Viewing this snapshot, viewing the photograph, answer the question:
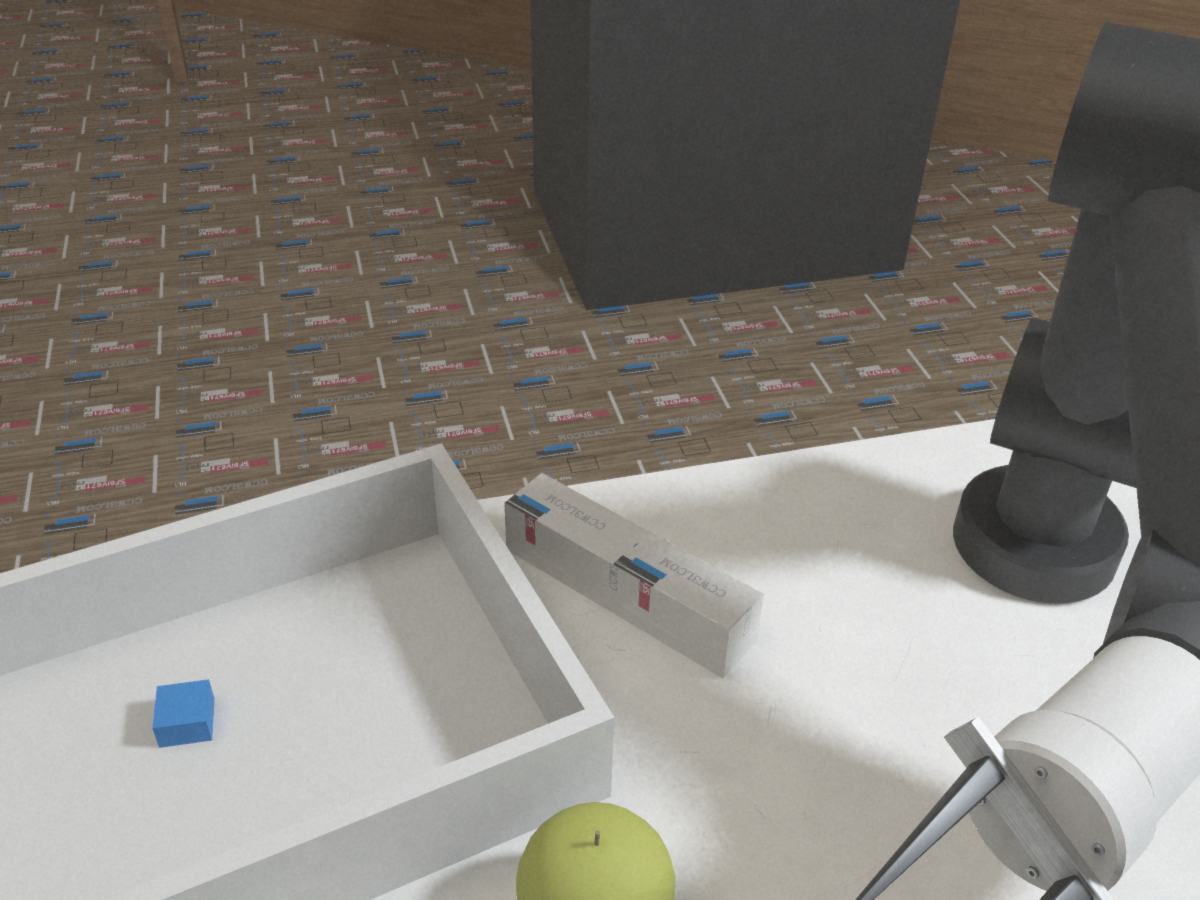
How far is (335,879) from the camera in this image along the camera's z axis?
63.3 centimetres

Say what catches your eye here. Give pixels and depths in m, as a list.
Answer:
- box [634,573]: 0.786 m

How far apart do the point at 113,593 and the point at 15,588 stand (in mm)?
58

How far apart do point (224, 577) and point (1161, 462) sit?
0.571m

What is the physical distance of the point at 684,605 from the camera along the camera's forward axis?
2.514ft

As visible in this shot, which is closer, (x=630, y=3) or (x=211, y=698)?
(x=211, y=698)

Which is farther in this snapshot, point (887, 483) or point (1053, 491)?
point (887, 483)

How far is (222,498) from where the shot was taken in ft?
7.420

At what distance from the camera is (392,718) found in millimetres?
748

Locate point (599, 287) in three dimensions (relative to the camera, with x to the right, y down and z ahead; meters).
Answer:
(-0.001, -0.367, 2.732)

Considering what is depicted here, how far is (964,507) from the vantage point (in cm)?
86.2

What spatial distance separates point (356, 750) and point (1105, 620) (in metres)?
0.505

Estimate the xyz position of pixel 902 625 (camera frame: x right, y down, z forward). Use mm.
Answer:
(205, 119, 819)

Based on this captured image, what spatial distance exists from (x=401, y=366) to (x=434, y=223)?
24.02 inches

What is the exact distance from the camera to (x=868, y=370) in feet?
8.567

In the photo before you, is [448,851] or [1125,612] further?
[448,851]

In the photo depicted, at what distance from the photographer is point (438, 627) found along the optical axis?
806mm

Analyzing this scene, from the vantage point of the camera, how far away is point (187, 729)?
2.371 ft
